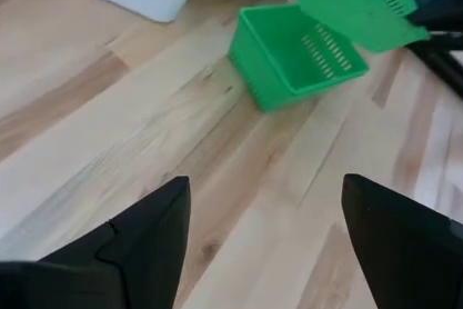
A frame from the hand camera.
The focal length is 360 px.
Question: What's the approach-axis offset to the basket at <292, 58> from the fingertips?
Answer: Around 15.6 inches forward.

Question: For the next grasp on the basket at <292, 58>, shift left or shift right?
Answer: The basket at <292, 58>? right.

